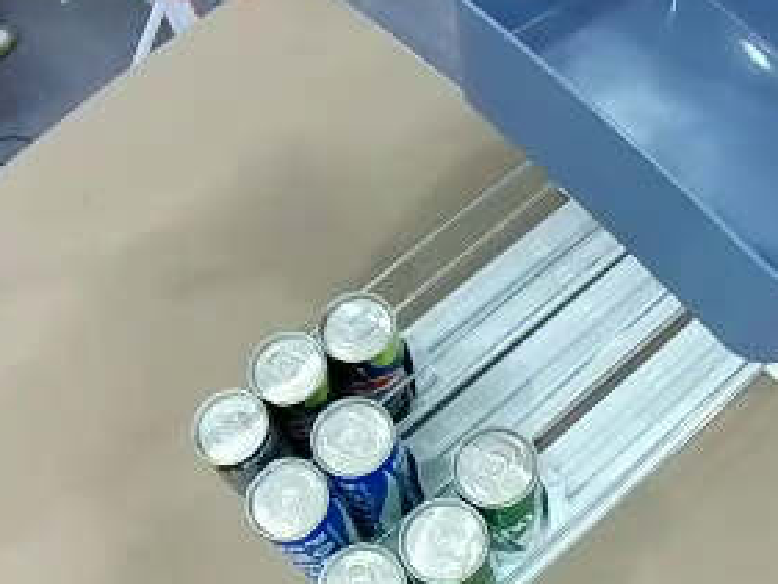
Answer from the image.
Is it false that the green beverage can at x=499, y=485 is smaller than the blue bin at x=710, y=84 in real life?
no

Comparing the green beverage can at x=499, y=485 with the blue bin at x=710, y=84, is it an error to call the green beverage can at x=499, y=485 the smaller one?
no

